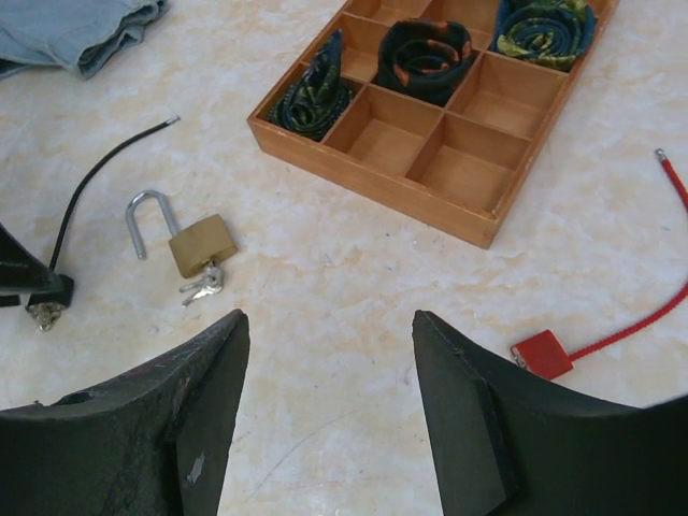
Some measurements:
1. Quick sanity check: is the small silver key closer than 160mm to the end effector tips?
no
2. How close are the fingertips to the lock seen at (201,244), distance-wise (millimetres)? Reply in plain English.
The lock seen at (201,244) sits 284mm from the gripper's fingertips.
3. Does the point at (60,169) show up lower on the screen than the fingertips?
No.
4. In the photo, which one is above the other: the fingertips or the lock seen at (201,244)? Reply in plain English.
The lock seen at (201,244) appears above the fingertips in the photo.
